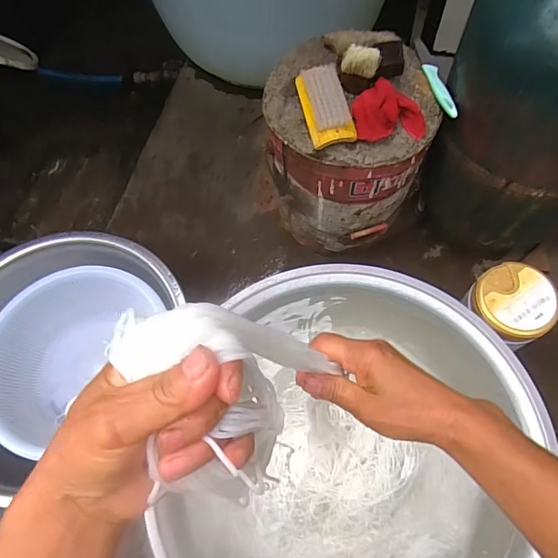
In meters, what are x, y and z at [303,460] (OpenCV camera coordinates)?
(0.035, 0.263, 0.655)

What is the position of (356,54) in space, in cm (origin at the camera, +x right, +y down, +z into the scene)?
(10.2, -29.6, 59.6)

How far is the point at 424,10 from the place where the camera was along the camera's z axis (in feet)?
2.723

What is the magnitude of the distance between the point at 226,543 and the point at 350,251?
1.745ft

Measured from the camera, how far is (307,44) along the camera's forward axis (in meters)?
0.688

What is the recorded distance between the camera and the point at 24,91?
1406 millimetres

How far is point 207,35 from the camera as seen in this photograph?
3.156 feet

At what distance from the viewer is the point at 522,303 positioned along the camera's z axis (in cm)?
68.0

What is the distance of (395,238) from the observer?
896mm

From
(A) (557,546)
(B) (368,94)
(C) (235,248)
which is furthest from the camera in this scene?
(C) (235,248)

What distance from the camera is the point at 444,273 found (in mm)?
877

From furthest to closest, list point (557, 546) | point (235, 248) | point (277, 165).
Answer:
point (235, 248) > point (277, 165) > point (557, 546)

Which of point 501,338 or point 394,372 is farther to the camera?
point 501,338

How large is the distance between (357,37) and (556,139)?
0.282 meters

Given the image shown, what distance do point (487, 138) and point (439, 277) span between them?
1.073 ft

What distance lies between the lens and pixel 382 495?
646 millimetres

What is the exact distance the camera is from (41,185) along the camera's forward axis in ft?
3.707

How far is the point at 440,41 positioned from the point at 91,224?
2.806ft

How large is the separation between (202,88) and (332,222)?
0.511 metres

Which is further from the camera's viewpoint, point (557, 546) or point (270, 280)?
point (270, 280)

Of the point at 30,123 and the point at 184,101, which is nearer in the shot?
the point at 184,101

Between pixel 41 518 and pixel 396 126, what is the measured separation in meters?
0.600

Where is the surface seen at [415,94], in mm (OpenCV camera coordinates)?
(196, -267, 651)
